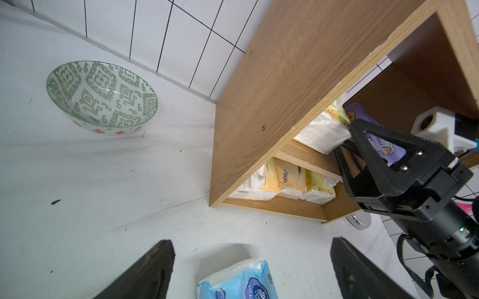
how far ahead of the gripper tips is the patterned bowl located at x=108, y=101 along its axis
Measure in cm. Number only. 21.3
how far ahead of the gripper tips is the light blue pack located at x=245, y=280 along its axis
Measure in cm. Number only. 6.5
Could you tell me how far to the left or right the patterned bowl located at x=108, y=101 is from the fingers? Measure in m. left: 0.225
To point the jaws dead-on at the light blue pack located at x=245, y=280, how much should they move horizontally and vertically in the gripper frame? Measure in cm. left: 0.3; down: 16.2
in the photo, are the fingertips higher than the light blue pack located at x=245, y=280 yes
